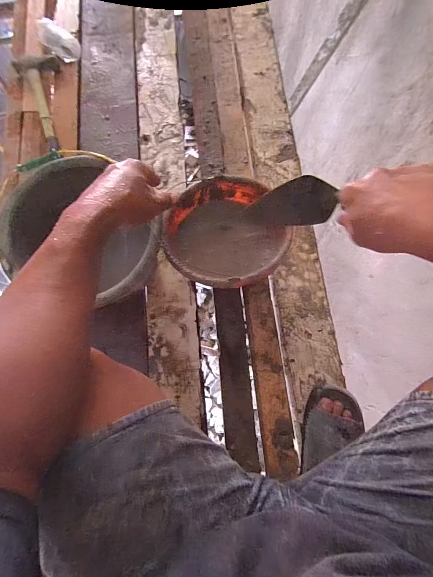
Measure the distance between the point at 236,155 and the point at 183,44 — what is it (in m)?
0.40

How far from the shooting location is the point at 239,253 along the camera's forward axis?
0.63 metres

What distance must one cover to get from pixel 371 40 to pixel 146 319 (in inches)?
51.56

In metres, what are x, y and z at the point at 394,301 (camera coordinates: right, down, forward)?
(0.695, 0.050, 1.143)

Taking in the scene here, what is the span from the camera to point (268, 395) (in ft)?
2.12

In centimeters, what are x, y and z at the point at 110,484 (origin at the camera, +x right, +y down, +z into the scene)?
(-9.4, 17.5, 26.2)

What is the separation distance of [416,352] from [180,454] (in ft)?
3.33

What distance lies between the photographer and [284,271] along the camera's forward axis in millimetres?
700

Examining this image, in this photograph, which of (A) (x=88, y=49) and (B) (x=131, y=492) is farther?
(A) (x=88, y=49)

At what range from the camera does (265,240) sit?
2.070 ft

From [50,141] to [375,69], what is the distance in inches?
45.68

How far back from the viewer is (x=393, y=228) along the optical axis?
0.29 meters

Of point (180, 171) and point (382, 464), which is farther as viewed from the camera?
point (180, 171)

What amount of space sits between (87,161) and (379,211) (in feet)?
1.64

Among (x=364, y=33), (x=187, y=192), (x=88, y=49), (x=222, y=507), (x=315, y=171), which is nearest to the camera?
(x=222, y=507)

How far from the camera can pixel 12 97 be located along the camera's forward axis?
808 mm

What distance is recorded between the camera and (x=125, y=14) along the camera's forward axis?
2.998 ft

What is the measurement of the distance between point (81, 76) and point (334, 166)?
1.17 m

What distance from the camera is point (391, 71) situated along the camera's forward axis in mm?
1013

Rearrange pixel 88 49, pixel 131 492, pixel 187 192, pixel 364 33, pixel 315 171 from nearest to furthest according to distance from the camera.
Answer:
pixel 131 492, pixel 187 192, pixel 88 49, pixel 364 33, pixel 315 171

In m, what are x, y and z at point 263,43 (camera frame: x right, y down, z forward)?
(0.142, -0.742, 0.888)

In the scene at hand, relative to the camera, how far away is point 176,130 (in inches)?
31.03

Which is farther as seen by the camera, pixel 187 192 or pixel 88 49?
pixel 88 49
